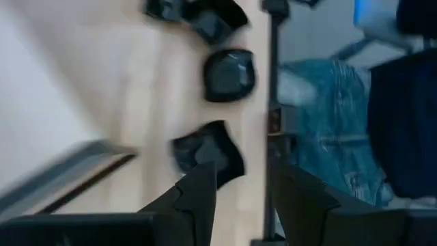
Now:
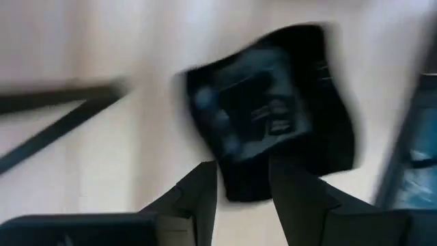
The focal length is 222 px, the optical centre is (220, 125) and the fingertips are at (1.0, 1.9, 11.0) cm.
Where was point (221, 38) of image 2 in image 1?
[185, 122]
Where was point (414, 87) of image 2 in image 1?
[267, 142]
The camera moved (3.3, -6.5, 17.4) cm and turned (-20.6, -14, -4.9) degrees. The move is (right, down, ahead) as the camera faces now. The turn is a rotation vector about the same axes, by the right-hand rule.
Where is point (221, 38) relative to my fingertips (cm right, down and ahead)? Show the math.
Match in image 1: (185, 122)
Lens distortion: small, but there's too little parallax to triangulate reliably
Depth by eye ≈ 15.2 cm
Right of the camera = (x − centre x) × depth / focal length = (221 − 220) × 15.2 / 222 = 0.1 cm
Down from the camera = (y − centre y) × depth / focal length = (38 − 125) × 15.2 / 222 = -6.0 cm
From the fingertips = (right, down, depth) − fingertips = (0.1, -6.0, 15.2) − (1.0, 1.9, 11.0) = (-0.9, -7.9, 4.2) cm
Between the fingers? no
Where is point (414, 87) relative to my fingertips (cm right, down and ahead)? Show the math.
Match in image 1: (267, 142)
Lens distortion: small
With the camera's turn undone = (267, 142) rotated by (20.6, 14, 4.9) degrees = (333, 65)
Shift in x = 333 − 414 = -81 px
Pixels from centre = 333 − 220 = 113 px
Depth = (focal length × move right − pixels from centre × move ahead) / shift = (222 × 3.3 − 113 × 17.4) / (-81) = (732.6 − 1966.2) / (-81) = -1233.6 / (-81) = 15.2 cm
Right of the camera ≈ 13.5 cm
Down from the camera ≈ -2.6 cm
From the fingertips = (right, down, depth) − fingertips = (13.5, -2.6, 15.2) − (1.0, 1.9, 11.0) = (12.5, -4.5, 4.2) cm
Between the fingers? no
